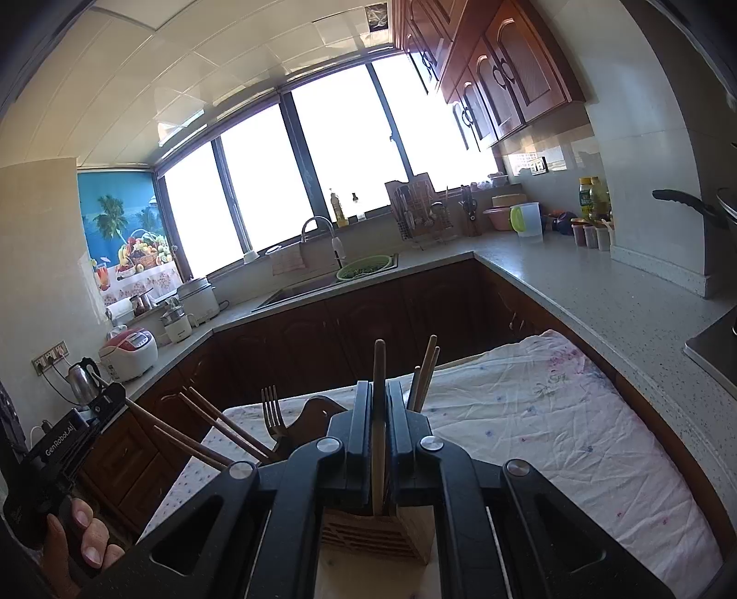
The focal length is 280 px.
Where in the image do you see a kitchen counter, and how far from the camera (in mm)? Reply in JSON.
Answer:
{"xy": [575, 295], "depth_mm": 498}

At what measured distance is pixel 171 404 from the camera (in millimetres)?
1006

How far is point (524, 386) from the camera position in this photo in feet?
1.314

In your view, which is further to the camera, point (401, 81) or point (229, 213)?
point (229, 213)

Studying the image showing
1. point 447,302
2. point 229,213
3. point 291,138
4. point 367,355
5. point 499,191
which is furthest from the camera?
point 229,213

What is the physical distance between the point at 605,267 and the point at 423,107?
1.681 metres

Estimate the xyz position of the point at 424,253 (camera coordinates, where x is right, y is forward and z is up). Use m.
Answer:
(0.259, 1.427, 0.324)

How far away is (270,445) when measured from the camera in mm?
457

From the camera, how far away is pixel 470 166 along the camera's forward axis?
5.405 ft

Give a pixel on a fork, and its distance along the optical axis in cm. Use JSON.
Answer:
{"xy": [272, 410], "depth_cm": 25.9}

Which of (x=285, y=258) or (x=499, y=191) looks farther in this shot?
(x=285, y=258)

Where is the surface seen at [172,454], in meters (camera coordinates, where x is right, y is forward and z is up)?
(-0.891, 0.905, -0.606)

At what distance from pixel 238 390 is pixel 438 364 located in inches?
45.36

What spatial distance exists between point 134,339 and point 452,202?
1.800 metres

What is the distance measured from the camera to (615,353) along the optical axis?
305 millimetres

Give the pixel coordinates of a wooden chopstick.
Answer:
[378,369]

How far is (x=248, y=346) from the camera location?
1.440 metres

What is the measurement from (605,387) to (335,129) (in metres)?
2.060

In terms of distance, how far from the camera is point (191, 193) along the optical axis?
1.864m

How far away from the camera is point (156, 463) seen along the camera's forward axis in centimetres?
80.4
